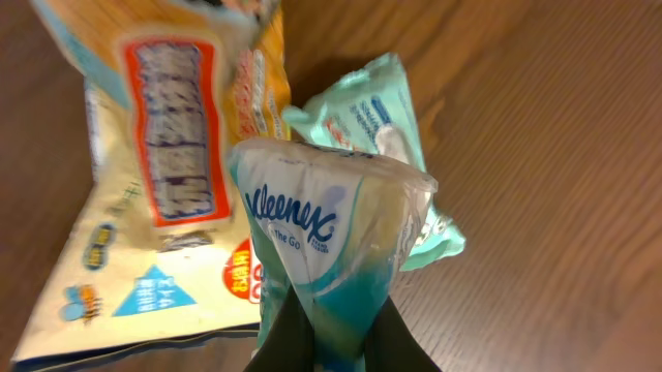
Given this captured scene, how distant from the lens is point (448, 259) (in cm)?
21.9

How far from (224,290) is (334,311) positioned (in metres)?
0.11

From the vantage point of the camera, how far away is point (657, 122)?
0.24m

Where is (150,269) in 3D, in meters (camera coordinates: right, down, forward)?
(-0.081, 0.039, 0.152)

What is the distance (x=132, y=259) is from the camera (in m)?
0.15

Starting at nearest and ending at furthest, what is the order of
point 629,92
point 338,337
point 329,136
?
point 338,337
point 329,136
point 629,92

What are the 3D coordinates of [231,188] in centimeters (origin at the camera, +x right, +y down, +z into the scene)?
(-4.7, 0.2, 16.2)

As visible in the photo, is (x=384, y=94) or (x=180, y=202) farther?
(x=384, y=94)

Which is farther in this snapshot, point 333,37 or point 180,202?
point 333,37

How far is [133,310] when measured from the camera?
15.6cm

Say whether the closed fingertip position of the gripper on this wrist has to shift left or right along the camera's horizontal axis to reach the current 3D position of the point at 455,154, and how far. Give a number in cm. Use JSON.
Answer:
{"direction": "right", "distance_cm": 8.4}

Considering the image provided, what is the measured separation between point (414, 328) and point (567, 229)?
12.6cm

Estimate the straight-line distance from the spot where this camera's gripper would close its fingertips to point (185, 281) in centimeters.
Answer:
9.1

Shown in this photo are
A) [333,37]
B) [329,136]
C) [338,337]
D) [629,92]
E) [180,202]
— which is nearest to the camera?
[338,337]

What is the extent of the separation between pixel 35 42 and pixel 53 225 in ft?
0.34

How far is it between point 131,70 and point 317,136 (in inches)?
3.59

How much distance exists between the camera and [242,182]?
87 millimetres

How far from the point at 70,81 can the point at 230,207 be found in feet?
0.41

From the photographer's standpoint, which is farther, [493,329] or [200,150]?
[493,329]

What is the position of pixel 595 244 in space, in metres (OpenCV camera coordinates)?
(0.187, 0.042, 0.232)

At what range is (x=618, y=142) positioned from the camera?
0.23 meters

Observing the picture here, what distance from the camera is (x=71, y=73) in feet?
0.62

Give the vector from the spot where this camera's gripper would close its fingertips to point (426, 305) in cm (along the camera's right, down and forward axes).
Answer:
(6.4, 4.4, 12.3)

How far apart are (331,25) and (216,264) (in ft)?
0.51

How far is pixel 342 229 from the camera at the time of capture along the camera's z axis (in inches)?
2.77

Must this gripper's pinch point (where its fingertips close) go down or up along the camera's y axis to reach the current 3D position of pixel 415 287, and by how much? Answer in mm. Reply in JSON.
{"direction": "down", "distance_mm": 32}

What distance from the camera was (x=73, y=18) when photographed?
14.4cm
